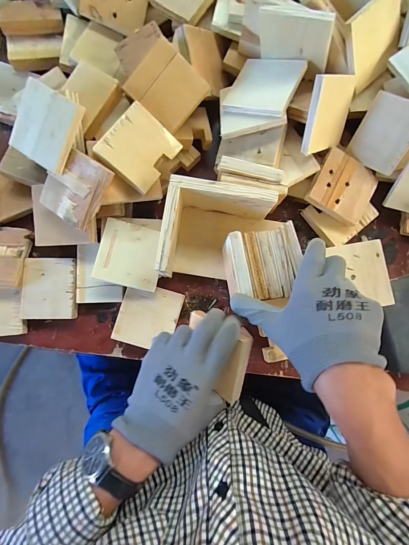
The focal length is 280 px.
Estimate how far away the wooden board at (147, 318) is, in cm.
42.0
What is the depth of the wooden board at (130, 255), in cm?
41.1
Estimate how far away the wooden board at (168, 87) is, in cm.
39.0
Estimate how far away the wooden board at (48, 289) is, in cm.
41.9
